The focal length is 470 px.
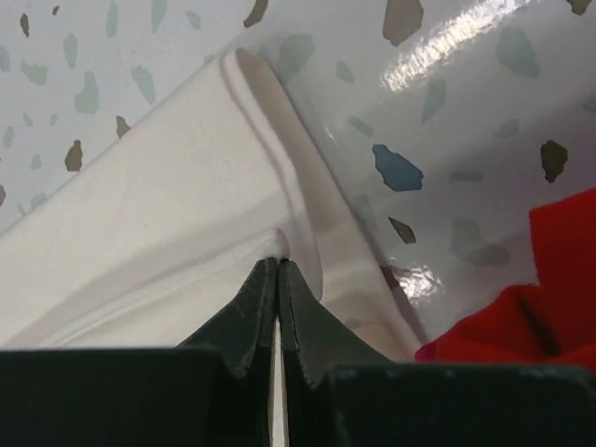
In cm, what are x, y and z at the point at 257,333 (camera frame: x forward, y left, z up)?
(8.8, 0.8, -2.1)

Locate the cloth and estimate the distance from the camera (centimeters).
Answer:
[132, 245], 22.7 centimeters

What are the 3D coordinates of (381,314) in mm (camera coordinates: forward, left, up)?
(181, -32, -35)

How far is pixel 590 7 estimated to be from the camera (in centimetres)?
13.2

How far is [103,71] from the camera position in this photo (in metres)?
0.209

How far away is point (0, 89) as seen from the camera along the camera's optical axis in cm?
24.1

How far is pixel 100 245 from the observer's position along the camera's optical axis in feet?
0.778

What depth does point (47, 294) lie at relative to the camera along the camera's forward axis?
269 mm

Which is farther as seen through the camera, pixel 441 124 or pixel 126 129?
pixel 126 129

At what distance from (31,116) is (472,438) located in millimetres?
266

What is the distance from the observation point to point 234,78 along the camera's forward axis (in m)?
0.175

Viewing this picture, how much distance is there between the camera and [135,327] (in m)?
0.246

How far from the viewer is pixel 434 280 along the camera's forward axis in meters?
0.176

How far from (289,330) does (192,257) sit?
0.131 metres

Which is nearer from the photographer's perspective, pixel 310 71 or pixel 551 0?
pixel 551 0

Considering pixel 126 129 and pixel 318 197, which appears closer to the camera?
pixel 318 197

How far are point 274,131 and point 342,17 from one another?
46mm

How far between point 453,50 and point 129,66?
136 mm
